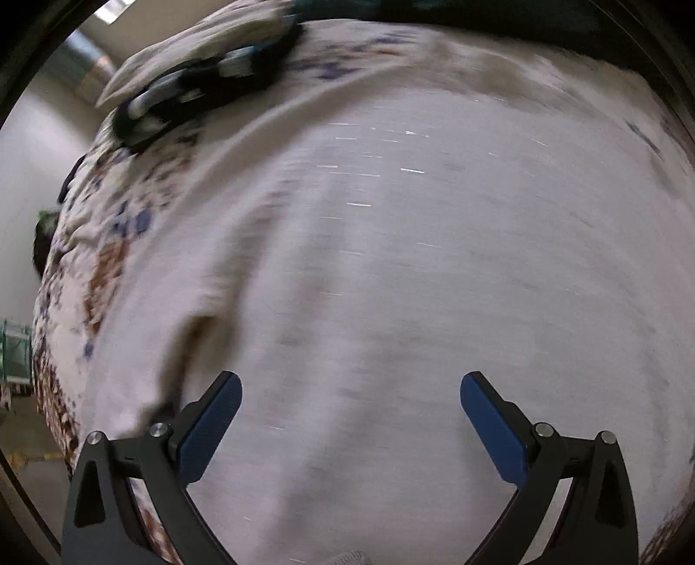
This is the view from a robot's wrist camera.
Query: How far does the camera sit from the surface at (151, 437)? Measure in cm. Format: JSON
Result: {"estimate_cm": 5.7}
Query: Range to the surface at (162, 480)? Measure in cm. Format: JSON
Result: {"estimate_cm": 4.3}
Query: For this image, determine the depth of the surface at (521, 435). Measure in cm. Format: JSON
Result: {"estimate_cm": 6.4}
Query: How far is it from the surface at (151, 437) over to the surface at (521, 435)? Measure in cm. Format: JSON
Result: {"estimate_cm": 12.1}
